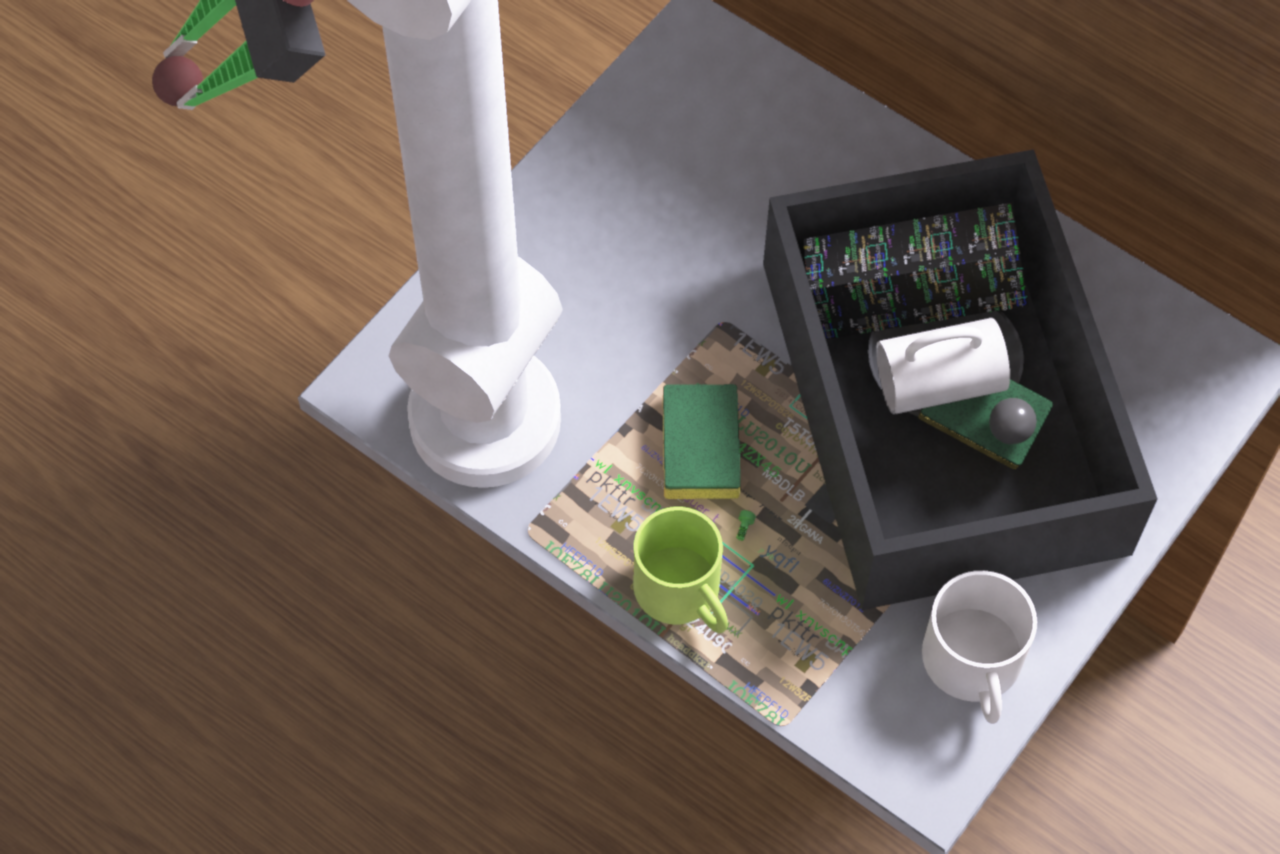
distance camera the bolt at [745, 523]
7.4 feet.

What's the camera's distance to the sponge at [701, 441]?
7.5 feet.

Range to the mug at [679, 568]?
7.3 feet.

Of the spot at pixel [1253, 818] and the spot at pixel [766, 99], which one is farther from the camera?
The spot at pixel [1253, 818].

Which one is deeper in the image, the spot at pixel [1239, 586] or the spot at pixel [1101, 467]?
The spot at pixel [1239, 586].

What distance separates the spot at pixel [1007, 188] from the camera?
7.7 feet.

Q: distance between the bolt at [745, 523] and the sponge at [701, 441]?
0.3 feet.

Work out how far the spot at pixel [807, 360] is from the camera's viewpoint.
7.4 feet.

